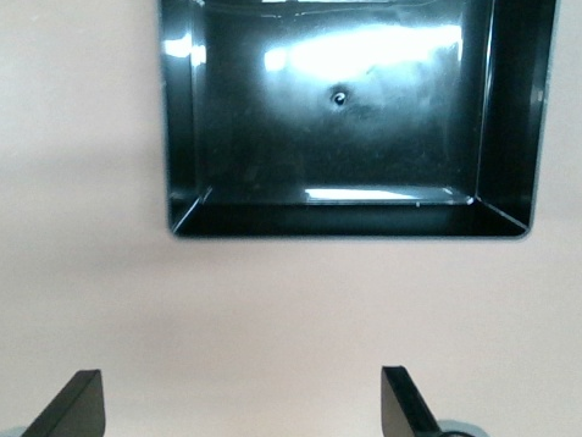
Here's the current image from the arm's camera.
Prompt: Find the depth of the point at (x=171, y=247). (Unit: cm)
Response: Roughly 53.1 centimetres from the viewpoint.

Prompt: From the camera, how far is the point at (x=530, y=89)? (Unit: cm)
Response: Close to 41.7 centimetres.

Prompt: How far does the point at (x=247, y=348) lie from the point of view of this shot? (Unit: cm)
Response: Approximately 56.4 centimetres.

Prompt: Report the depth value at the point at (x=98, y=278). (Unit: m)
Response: I'd estimate 0.538 metres.

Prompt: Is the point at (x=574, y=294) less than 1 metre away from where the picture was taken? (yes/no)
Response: yes

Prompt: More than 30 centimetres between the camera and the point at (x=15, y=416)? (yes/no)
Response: yes

